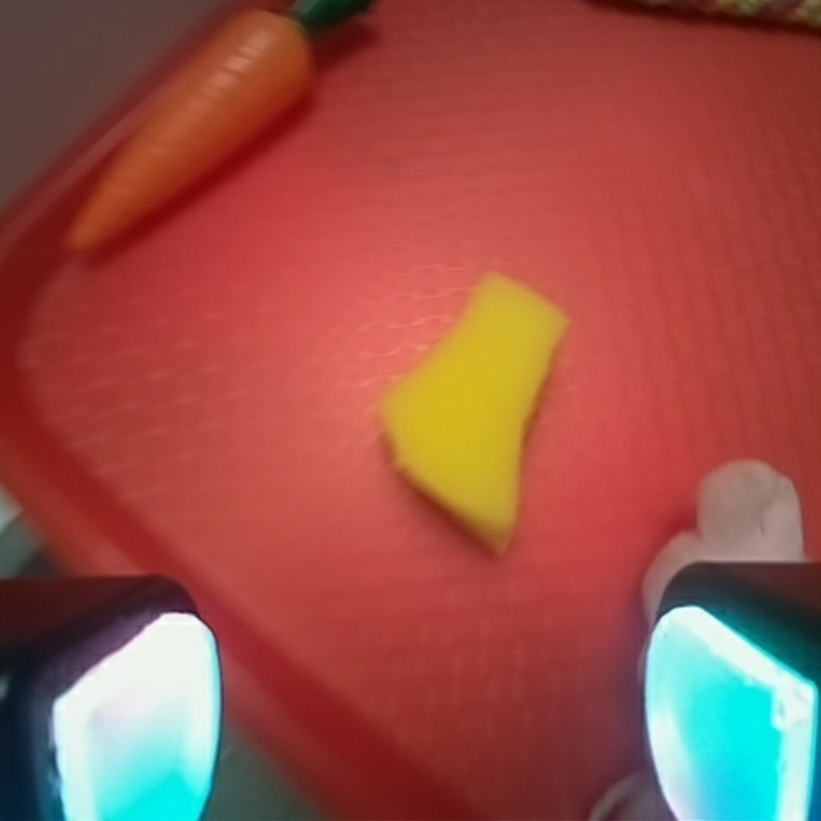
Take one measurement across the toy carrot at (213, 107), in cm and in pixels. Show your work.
Real span ≈ 3.3 cm
Edge pixels: (179, 73), (247, 141)
Span in the image = √((247 - 179)² + (141 - 73)²) = 96 px
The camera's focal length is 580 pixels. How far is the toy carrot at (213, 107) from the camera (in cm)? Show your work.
Distance from the camera = focal length × real span / span in the image = 580 × 3.3 / 96 = 19.9 cm
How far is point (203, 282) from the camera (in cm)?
19.8
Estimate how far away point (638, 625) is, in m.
0.18
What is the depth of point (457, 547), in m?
0.18
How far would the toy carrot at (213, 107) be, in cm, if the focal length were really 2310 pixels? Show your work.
Distance from the camera = focal length × real span / span in the image = 2310 × 3.3 / 96 = 79.4 cm
